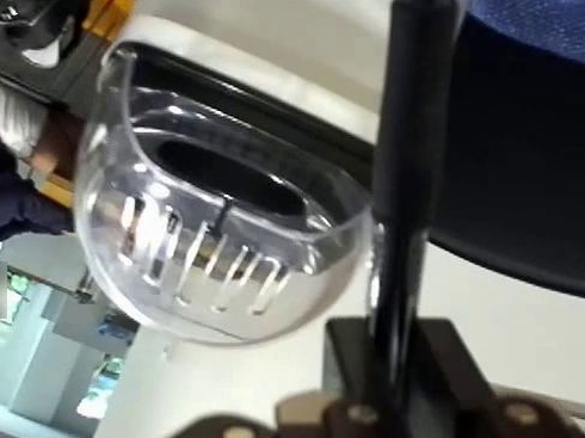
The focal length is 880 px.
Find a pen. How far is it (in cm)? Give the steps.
Pixel: (422, 73)
Edge pixels: (376, 147), (442, 154)
Span in pixels = √((442 - 376)² + (154 - 147)²) = 66 px
True span ≈ 1.1 cm
Depth = focal length × true span / span in pixels = 880 × 1.1 / 66 = 14.7 cm
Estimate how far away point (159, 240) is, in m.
0.326
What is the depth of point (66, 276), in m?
5.125
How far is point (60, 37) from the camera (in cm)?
266.6
